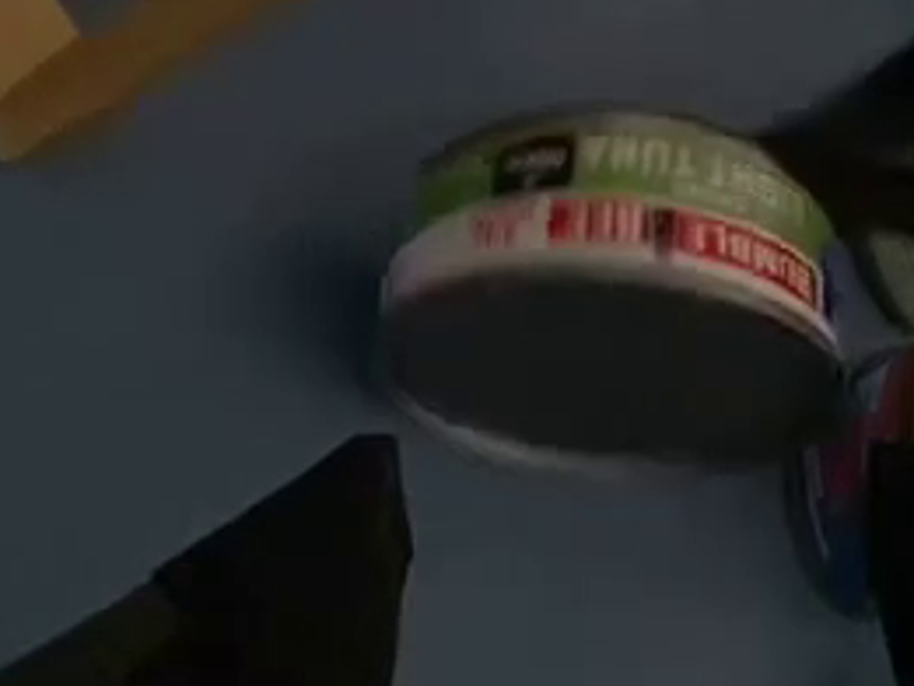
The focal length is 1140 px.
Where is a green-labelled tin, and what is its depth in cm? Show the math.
Position in the image: (649, 155)
Opposite edges: (429, 158), (799, 188)
Apparent span = sqrt((799 - 429)^2 + (188 - 158)^2) = 371 px
True span ≈ 6.6 cm
Depth = focal length * true span / apparent span = 1140 * 6.6 / 371 = 20.3 cm
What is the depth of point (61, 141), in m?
0.193
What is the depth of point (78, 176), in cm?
19.4
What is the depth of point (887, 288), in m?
0.402
